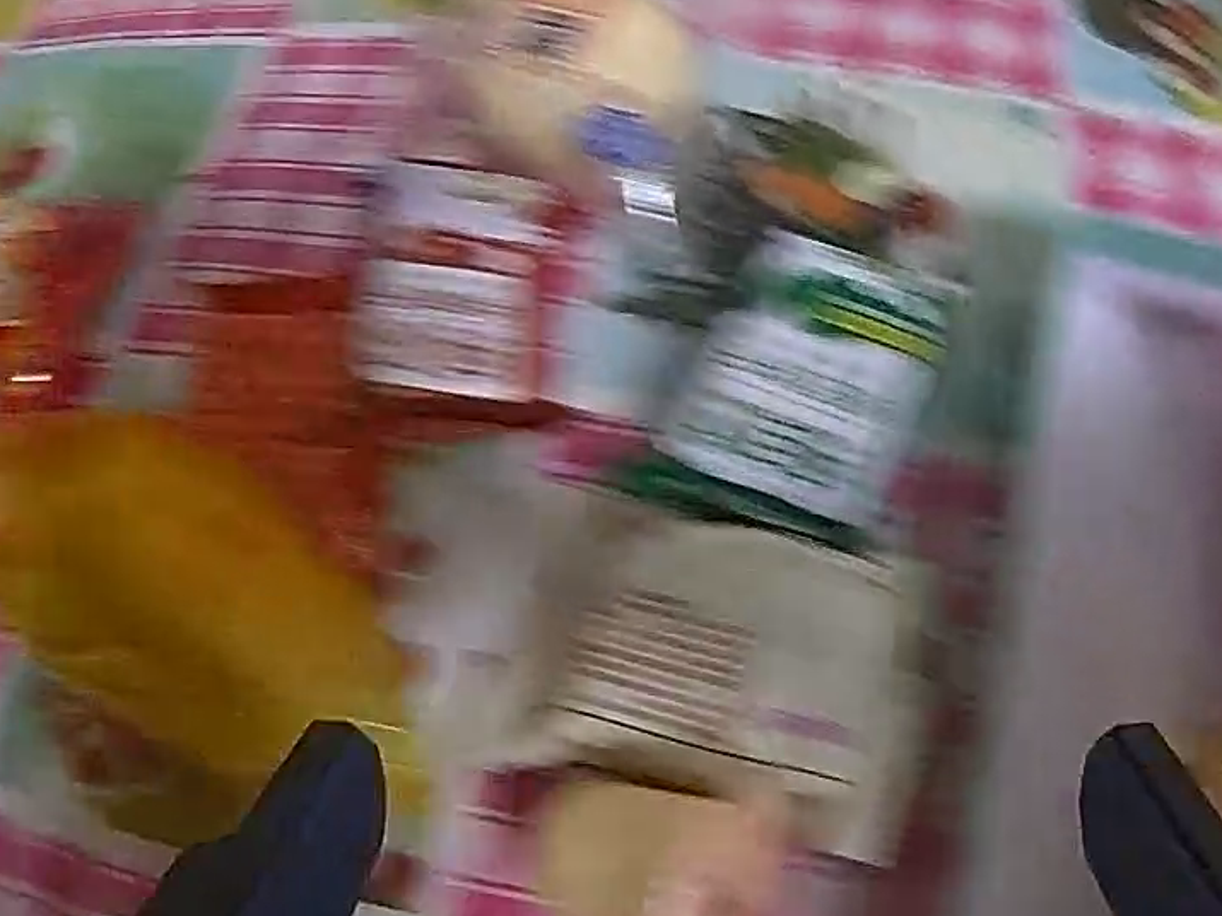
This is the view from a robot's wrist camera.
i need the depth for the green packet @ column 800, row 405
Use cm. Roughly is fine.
21 cm

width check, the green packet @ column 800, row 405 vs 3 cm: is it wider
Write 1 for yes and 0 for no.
1

